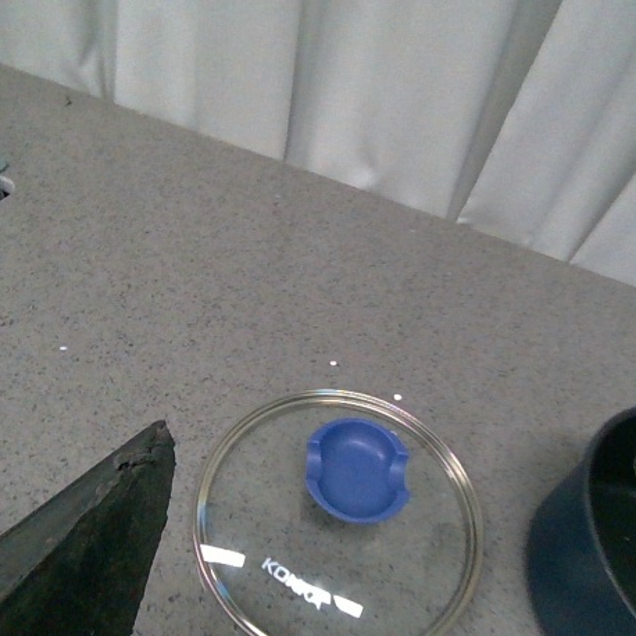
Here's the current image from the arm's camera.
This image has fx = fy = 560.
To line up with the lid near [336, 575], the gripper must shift left.
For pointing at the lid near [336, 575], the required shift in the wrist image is down.
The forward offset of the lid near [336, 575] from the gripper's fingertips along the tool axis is 11.7 centimeters.
